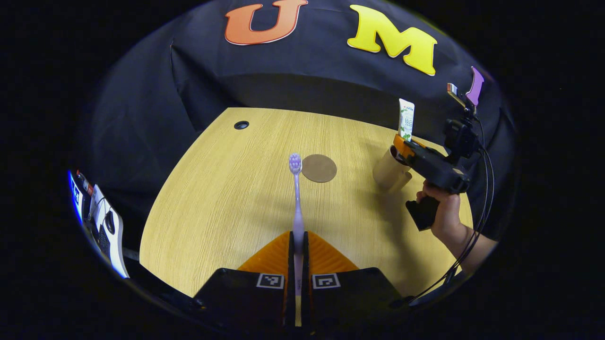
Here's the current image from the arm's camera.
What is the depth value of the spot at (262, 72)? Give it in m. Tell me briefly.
Close to 0.419 metres.
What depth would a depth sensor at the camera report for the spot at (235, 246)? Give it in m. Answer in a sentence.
That's 0.268 metres.
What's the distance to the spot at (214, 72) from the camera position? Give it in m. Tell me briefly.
Around 0.398 metres.
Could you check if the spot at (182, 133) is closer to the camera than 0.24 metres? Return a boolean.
false
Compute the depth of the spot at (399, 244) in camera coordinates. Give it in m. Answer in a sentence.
I'd estimate 0.285 metres.
